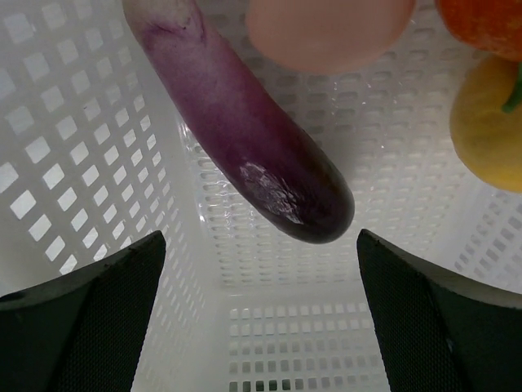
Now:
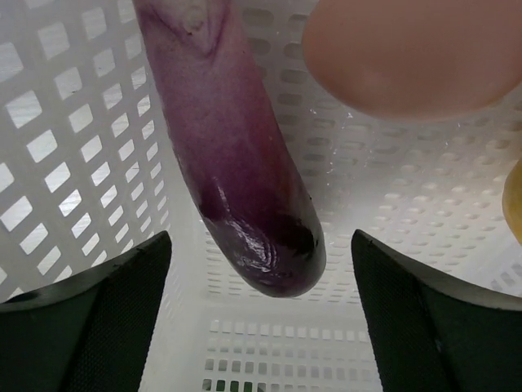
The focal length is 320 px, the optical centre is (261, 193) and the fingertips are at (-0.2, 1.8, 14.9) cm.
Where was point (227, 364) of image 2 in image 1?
[250, 350]
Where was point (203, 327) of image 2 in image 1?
[222, 318]
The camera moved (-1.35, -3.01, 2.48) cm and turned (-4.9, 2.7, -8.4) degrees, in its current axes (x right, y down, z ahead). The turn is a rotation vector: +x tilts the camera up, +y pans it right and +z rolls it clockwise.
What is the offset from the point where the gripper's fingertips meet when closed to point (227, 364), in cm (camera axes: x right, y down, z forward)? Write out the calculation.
In image 1: (250, 350)
Lens distortion: small
Without the rotation = (250, 350) rotated by (4.9, -2.7, 8.4) degrees = (215, 314)
Disparity in y = 314 − 364 = -50 px
Pixels from centre = 314 − 193 = 121 px
Depth = (focal length × move down − pixels from centre × move ahead) ÷ disparity = (320 × (-3.01) − 121 × 2.48) ÷ (-50) = (-963.2 − 300.08) ÷ (-50) = -1263.28 ÷ (-50) = 25.3 cm
Right of the camera = (x − centre x) × depth ÷ focal length = (227 − 261) × 25.3 ÷ 320 = -2.7 cm
Down from the camera = (y − centre y) × depth ÷ focal length = (364 − 193) × 25.3 ÷ 320 = 13.5 cm
From the fingertips = (right, down, depth) − fingertips = (-2.7, 13.5, 25.3) − (-0.2, 1.8, 14.9) = (-2.5, 11.7, 10.4) cm
Would the fingertips close on that exact spot? no
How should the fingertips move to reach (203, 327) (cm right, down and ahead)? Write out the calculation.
In image 1: (222, 318)
Lens distortion: small
Without the rotation = (222, 318) rotated by (4.9, -2.7, 8.4) degrees = (192, 280)
Disparity in y = 280 − 327 = -47 px
Pixels from centre = 280 − 193 = 87 px
Depth = (focal length × move down − pixels from centre × move ahead) ÷ disparity = (320 × (-3.01) − 87 × 2.48) ÷ (-47) = (-963.2 − 215.76) ÷ (-47) = -1178.96 ÷ (-47) = 25.1 cm
Right of the camera = (x − centre x) × depth ÷ focal length = (203 − 261) × 25.1 ÷ 320 = -4.5 cm
Down from the camera = (y − centre y) × depth ÷ focal length = (327 − 193) × 25.1 ÷ 320 = 10.5 cm
From the fingertips = (right, down, depth) − fingertips = (-4.5, 10.5, 25.1) − (-0.2, 1.8, 14.9) = (-4.3, 8.7, 10.2) cm
Would the fingertips close on that exact spot? no
